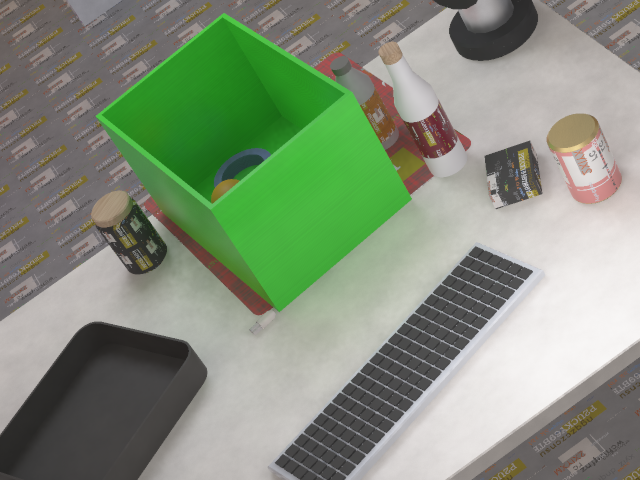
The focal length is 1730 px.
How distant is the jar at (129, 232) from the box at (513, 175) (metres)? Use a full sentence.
A string stretched from the box at (513, 175) to the jar at (129, 232) would measure 0.60 m.
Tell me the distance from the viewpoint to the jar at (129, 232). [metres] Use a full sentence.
As far as I can tell, the jar at (129, 232) is 2.65 m from the camera.
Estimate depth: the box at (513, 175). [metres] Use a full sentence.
The distance between the camera and the box at (513, 175) comes out to 2.45 m.
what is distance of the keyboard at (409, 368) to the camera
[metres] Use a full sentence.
Along the camera's viewing axis, the keyboard at (409, 368) is 2.30 m out.
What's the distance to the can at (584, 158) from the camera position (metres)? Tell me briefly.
The can at (584, 158) is at a depth of 2.32 m.
